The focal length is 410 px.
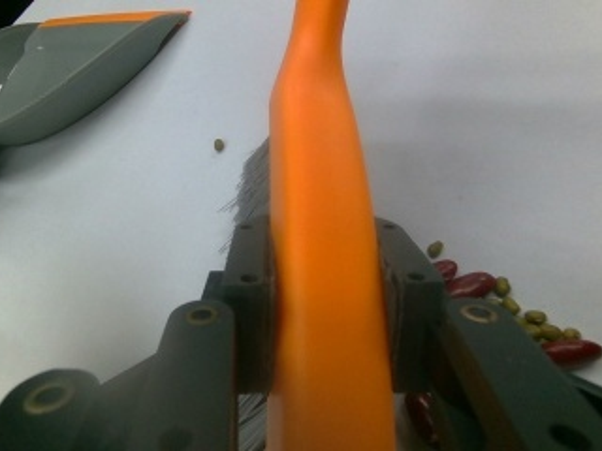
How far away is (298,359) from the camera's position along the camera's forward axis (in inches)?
2.88

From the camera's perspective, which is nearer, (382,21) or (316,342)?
(316,342)

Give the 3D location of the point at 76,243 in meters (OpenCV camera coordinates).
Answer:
(-0.112, 0.009, 0.197)

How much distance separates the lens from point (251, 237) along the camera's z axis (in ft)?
0.307

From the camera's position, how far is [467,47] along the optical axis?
17.4 centimetres

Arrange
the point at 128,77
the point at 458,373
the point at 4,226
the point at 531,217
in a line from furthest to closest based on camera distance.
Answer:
the point at 128,77, the point at 4,226, the point at 531,217, the point at 458,373

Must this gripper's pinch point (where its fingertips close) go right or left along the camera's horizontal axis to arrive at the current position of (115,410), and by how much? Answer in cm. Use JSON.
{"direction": "left", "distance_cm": 3.0}

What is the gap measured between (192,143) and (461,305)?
0.165 meters

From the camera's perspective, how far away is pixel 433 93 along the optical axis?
0.551 feet

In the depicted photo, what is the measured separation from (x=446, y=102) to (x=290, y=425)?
0.139 m

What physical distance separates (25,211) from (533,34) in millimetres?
266

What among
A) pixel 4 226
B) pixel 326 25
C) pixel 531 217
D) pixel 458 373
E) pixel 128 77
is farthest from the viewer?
pixel 128 77

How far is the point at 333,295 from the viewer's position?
0.079 m

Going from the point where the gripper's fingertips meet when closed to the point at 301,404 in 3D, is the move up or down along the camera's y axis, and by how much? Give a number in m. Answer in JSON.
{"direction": "down", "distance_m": 0.024}

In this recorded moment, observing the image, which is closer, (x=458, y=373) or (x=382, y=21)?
(x=458, y=373)

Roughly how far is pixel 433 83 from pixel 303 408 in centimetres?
14.5

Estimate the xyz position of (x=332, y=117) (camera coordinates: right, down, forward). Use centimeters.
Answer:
(0.7, -2.3, 8.8)

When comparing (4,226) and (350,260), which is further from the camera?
(4,226)

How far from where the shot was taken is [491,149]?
147 millimetres

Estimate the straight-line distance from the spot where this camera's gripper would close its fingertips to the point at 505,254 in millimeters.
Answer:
62

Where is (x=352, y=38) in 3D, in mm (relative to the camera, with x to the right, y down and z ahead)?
(25, -92, 202)

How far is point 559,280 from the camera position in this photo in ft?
0.392

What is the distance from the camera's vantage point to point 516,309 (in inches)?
4.67

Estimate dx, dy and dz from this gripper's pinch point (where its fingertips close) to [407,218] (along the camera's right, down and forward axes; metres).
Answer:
(0.034, -0.009, 0.032)

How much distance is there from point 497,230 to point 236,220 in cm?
9.7

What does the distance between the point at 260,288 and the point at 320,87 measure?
0.047 m

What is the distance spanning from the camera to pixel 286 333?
0.076 m
